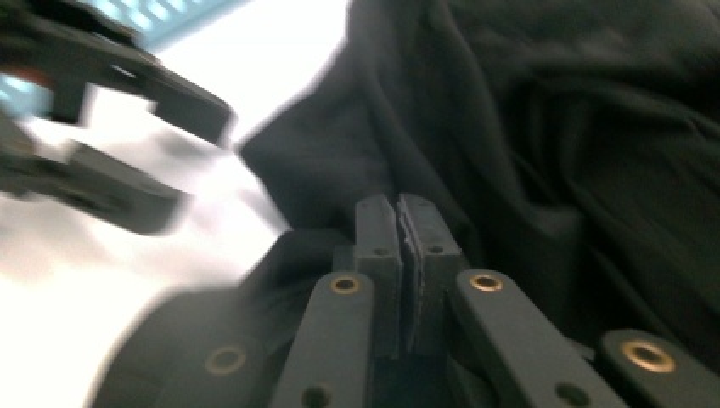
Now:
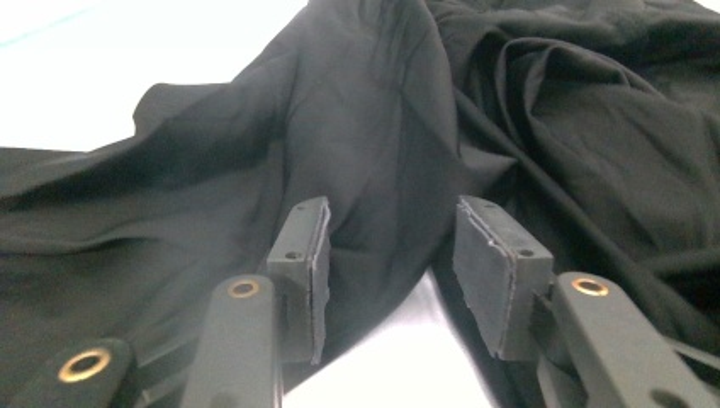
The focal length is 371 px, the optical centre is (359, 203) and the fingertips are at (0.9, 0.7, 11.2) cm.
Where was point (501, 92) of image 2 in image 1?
[539, 148]
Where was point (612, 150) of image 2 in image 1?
[675, 216]
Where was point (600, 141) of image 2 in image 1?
[660, 206]
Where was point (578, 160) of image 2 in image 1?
[631, 231]
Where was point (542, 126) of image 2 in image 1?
[583, 192]
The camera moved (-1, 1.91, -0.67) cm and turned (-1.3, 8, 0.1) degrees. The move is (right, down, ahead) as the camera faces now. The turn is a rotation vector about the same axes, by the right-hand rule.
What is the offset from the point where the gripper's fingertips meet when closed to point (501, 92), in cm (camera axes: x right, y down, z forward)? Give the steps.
Match in image 1: (539, 148)
Lens distortion: small
Corrected for the turn = (539, 148) rotated by (1.3, -8, -0.1) degrees = (479, 142)
Shift in y = 142 - 92 = 50 px
Pixels from centre = 142 - 203 = -61 px
Depth = (focal length * move down - pixels from centre * move ahead) / shift = (371 * 1.91 - (-61) * (-0.67)) / 50 = (708.61 - 40.87) / 50 = 667.74 / 50 = 13.4 cm
Right of the camera = (x - centre x) * depth / focal length = (501 - 359) * 13.4 / 371 = 5.1 cm
Down from the camera = (y - centre y) * depth / focal length = (92 - 203) * 13.4 / 371 = -4.0 cm
From the fingertips = (right, down, depth) - fingertips = (5.1, -4.0, 13.4) - (0.9, 0.7, 11.2) = (4.2, -4.7, 2.2) cm
Between the fingers? no
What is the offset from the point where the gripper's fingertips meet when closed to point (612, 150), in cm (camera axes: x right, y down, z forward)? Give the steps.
Match in image 1: (675, 216)
Lens distortion: small
Corrected for the turn = (675, 216) rotated by (1.3, -8, -0.1) degrees = (595, 206)
Shift in y = 206 - 150 = 56 px
Pixels from centre = 206 - 203 = 3 px
Depth = (focal length * move down - pixels from centre * move ahead) / shift = (371 * 1.91 - 3 * (-0.67)) / 56 = (708.61 - (-2.01)) / 56 = 710.62 / 56 = 12.7 cm
Right of the camera = (x - centre x) * depth / focal length = (612 - 359) * 12.7 / 371 = 8.7 cm
Down from the camera = (y - centre y) * depth / focal length = (150 - 203) * 12.7 / 371 = -1.8 cm
From the fingertips = (right, down, depth) - fingertips = (8.7, -1.8, 12.7) - (0.9, 0.7, 11.2) = (7.8, -2.5, 1.5) cm
Between the fingers? no
